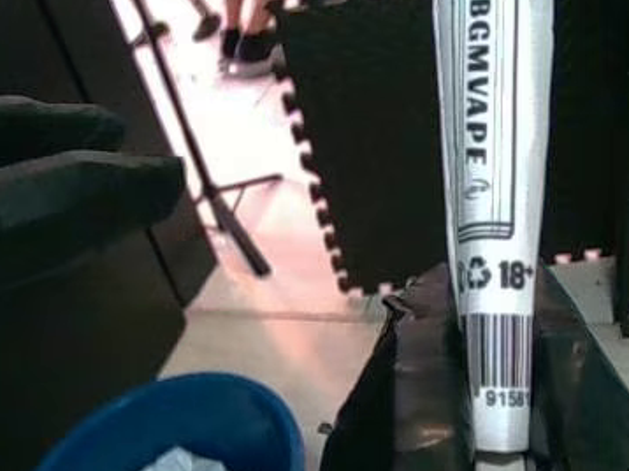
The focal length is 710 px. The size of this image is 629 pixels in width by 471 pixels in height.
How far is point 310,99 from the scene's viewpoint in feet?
3.366

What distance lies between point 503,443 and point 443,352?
0.036 ft

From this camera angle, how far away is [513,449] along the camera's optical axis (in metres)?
0.073

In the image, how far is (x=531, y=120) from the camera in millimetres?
76

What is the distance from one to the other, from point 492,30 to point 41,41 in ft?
3.449

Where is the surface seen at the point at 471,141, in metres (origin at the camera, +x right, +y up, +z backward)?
(0.017, 0.010, -0.075)

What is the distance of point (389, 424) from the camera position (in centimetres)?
6.9

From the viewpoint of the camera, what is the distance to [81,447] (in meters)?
0.810

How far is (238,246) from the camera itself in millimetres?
1413

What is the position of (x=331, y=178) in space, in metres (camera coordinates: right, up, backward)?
(0.027, 0.090, -1.114)

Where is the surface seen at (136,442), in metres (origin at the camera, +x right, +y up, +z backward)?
(-0.201, -0.234, -0.855)

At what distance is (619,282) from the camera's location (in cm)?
98.4

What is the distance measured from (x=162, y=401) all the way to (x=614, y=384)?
81.6 centimetres

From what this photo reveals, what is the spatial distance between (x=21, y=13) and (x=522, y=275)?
1046 millimetres

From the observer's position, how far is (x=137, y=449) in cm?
85.7

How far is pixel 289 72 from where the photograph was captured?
3.288ft

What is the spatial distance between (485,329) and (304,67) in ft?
3.130

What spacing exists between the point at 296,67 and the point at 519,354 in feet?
3.138
